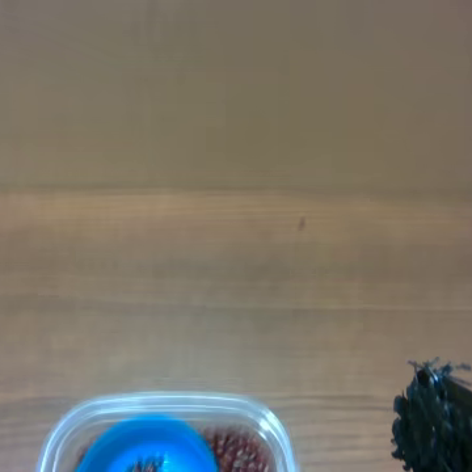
Does the plain tan board at (367, 96) lie closer than 880 mm to the tips of the claw? (Y/N) Answer: Y
